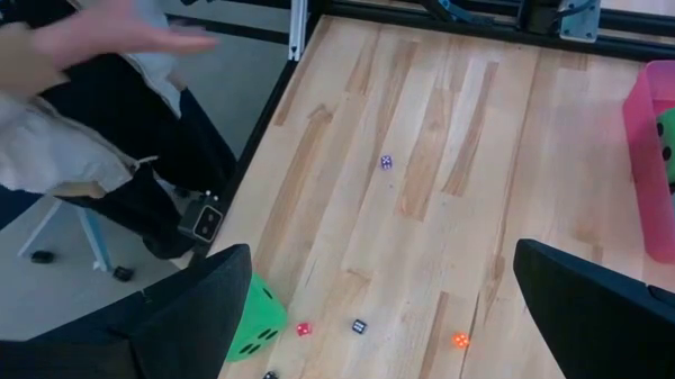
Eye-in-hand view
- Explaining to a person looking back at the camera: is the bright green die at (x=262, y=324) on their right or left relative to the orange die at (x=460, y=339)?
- Right
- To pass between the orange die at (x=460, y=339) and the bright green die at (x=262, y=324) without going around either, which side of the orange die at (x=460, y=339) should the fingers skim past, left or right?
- Left
